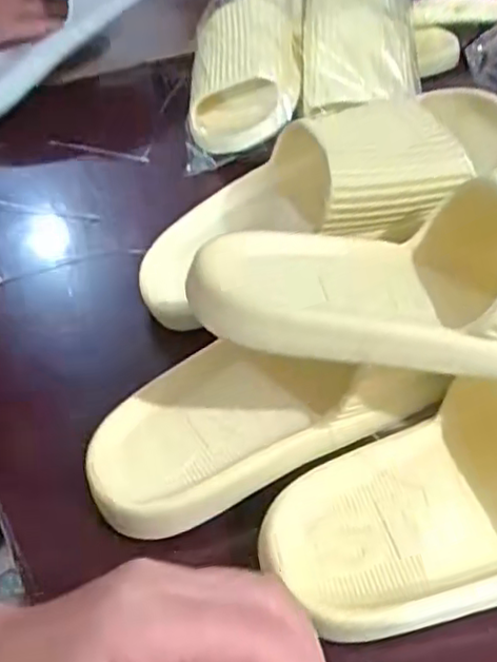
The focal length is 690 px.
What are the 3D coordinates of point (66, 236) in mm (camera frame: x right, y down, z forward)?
(-166, -86, 624)

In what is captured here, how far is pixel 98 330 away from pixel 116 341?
26 millimetres

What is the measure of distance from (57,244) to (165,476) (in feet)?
1.148

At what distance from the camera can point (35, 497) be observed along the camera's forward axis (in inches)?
33.21

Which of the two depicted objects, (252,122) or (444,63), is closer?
(252,122)

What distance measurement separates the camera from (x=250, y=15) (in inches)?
24.18

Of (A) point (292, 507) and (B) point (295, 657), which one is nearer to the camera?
(B) point (295, 657)

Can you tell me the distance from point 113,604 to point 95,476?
13.9 centimetres

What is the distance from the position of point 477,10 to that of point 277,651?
0.788 m

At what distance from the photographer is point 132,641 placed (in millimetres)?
218

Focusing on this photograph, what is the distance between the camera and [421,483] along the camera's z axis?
35.3 cm

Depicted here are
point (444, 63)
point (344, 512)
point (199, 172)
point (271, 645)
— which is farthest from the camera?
point (444, 63)

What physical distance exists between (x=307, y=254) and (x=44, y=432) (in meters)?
0.553

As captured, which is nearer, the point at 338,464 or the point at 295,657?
the point at 295,657

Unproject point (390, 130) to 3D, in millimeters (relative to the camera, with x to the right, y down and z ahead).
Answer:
(91, -128, 440)

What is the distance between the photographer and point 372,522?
0.345 metres

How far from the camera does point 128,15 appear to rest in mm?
719

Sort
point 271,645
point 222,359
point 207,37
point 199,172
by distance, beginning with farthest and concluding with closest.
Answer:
point 207,37, point 199,172, point 222,359, point 271,645

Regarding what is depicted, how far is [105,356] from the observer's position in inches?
29.86

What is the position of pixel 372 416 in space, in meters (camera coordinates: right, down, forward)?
(0.066, 0.046, 0.370)

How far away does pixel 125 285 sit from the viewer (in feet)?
2.228

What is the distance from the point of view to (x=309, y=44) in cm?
66.7

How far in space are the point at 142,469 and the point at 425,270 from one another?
0.185m
